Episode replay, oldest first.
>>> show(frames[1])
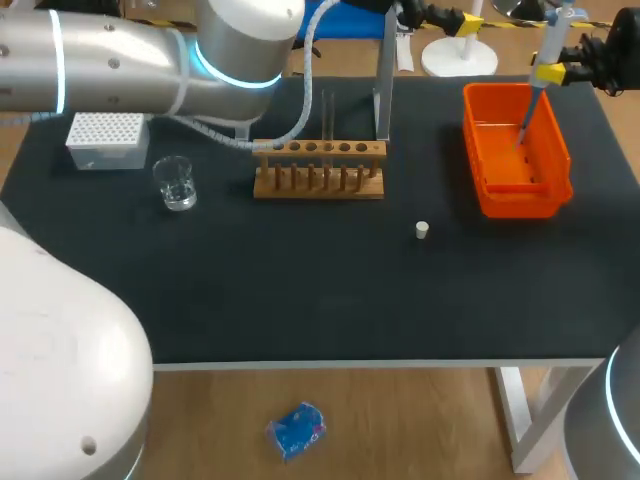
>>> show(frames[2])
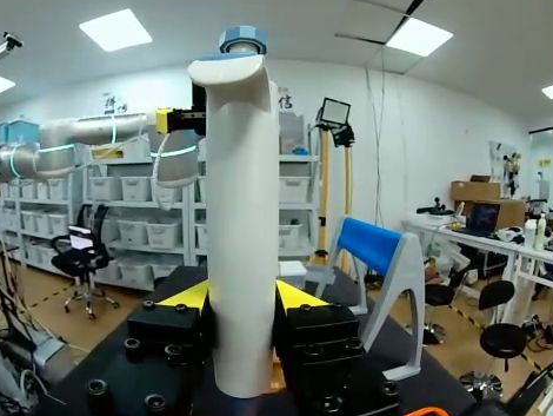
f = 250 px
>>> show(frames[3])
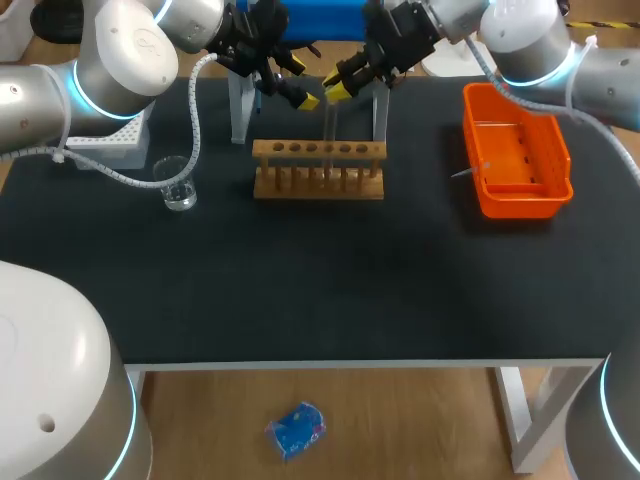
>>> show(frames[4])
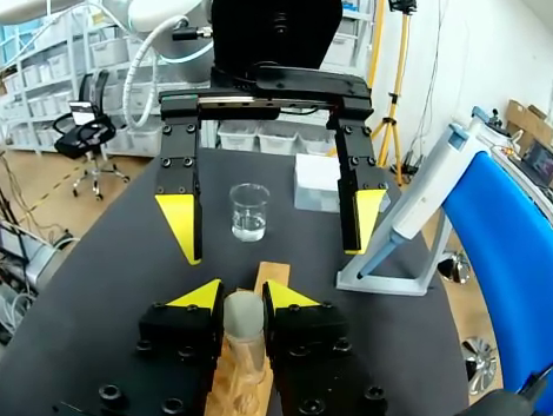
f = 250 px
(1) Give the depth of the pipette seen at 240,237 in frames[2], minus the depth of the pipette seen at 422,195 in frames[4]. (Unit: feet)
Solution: -0.4 ft
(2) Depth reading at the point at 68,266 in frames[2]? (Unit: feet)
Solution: 4.6 ft
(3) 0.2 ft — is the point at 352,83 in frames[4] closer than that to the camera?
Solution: No
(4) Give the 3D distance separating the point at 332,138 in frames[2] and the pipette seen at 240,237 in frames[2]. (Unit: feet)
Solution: 8.9 ft
